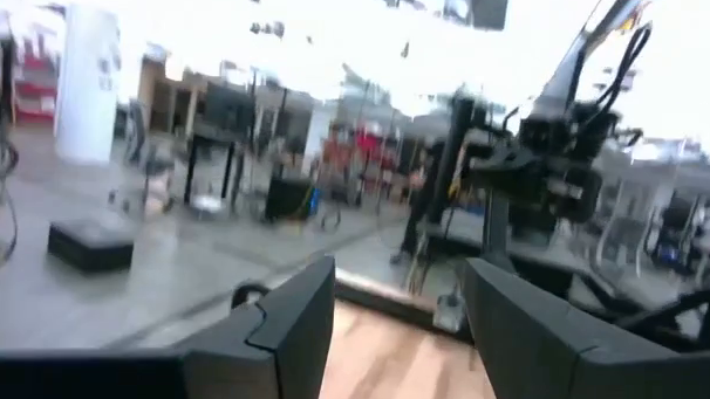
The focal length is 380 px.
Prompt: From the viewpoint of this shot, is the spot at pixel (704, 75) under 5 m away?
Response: Yes

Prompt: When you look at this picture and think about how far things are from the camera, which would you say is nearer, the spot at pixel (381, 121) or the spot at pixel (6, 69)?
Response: spot at pixel (6, 69)

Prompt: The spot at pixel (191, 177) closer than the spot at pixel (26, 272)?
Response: No

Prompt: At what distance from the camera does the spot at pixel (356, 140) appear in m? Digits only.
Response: 4.18

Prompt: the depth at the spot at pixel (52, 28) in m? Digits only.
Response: 4.04

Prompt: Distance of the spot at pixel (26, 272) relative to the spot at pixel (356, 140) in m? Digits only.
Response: 2.95

